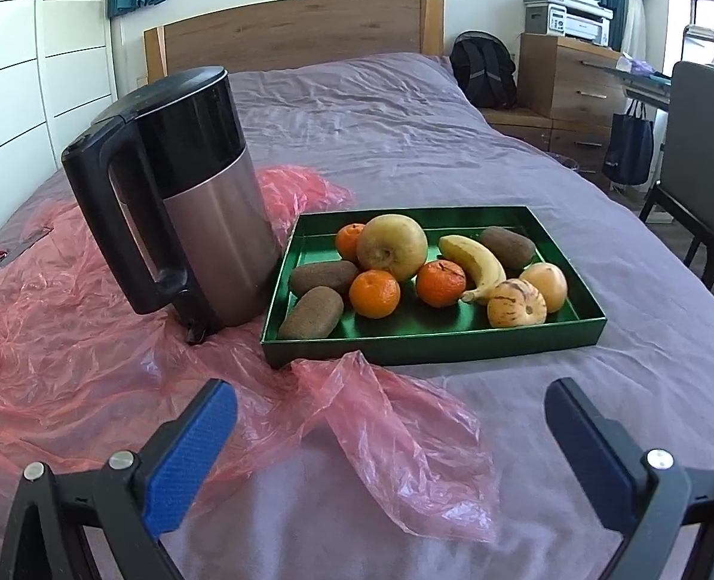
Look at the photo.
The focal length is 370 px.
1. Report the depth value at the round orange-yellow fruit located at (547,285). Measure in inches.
That's 12.0 in.
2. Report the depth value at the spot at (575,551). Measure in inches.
That's 5.7 in.
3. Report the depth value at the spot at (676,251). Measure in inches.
That's 49.1 in.
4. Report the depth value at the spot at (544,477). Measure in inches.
That's 7.5 in.
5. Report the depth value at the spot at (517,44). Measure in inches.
That's 59.3 in.
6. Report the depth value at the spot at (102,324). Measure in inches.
That's 13.8 in.
